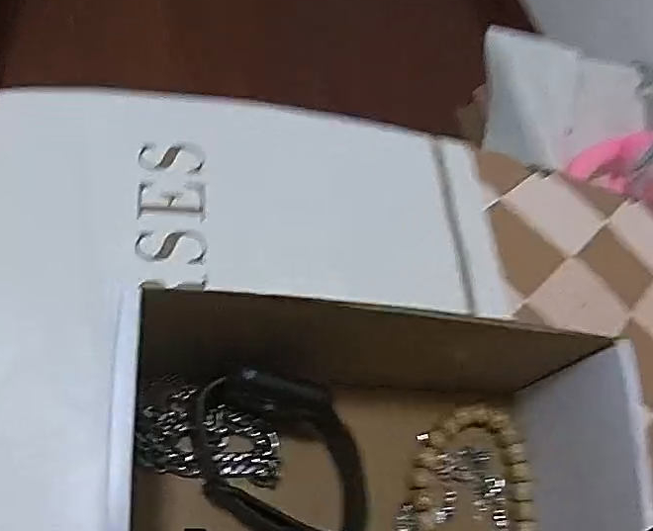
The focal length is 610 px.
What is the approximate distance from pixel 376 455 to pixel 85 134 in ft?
0.62

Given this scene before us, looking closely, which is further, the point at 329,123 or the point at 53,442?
the point at 329,123

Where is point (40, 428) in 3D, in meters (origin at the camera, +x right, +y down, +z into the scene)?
(-0.102, 0.056, 0.194)

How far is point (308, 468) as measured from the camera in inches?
8.67

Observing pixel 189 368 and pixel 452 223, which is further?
pixel 452 223

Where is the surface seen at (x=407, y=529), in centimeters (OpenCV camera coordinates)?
(3.4, 10.2, 22.2)

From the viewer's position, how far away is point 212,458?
19.6cm

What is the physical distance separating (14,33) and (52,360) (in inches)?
33.43

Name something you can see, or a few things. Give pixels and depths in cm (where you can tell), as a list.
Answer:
- silver chain (472, 508)
- box lid (37, 330): 21.0 cm
- metal chain (245, 458)
- open white cardboard box (591, 498): 21.2 cm

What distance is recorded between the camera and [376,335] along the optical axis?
198mm

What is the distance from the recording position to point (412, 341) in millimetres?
204

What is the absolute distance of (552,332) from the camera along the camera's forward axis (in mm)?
206

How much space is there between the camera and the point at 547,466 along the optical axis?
0.24 meters

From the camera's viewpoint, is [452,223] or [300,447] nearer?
[300,447]

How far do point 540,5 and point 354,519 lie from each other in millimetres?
1258

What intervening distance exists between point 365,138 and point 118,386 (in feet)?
0.69

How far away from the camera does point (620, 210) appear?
0.37 metres

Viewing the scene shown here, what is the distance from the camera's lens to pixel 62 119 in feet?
0.85
